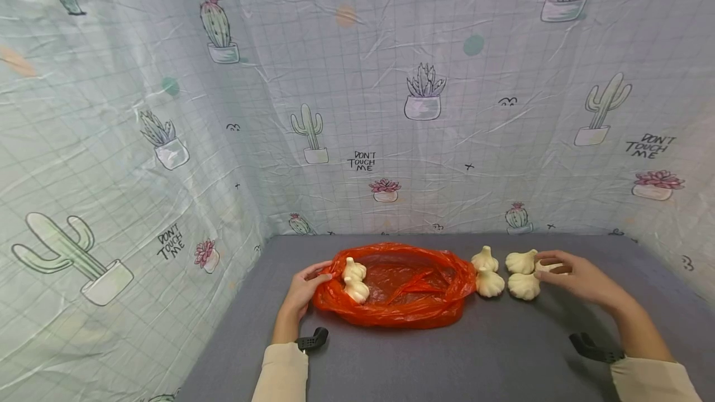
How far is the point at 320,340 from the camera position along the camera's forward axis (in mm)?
494

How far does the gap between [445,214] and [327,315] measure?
420 millimetres

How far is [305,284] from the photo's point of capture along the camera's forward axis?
0.564 metres

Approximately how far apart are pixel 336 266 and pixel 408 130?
393 millimetres

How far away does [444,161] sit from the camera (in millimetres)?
640

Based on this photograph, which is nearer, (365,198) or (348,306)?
(348,306)

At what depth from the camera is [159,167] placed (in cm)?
48.0

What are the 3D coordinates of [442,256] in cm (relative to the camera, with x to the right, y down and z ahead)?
(19.3, 14.0, 61.7)

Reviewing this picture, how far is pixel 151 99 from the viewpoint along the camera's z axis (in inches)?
19.06

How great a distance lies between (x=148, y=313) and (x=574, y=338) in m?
0.689

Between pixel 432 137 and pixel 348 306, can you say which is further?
pixel 432 137

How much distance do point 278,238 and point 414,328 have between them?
489 millimetres

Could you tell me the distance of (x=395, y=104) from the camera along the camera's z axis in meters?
0.567

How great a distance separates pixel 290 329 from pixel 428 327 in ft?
0.903

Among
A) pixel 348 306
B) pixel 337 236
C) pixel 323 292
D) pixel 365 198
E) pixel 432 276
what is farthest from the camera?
pixel 337 236

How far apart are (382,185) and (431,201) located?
0.457ft

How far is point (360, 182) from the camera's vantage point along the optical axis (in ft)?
2.291

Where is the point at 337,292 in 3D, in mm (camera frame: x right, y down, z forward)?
(-48, 209, 556)

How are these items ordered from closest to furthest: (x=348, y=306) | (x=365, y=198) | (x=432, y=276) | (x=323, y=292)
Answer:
(x=348, y=306) → (x=323, y=292) → (x=432, y=276) → (x=365, y=198)

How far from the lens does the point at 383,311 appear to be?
0.504m

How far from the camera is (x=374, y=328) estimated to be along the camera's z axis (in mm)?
552

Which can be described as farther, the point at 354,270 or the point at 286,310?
the point at 354,270

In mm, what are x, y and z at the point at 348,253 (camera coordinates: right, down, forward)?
(-29, 138, 653)
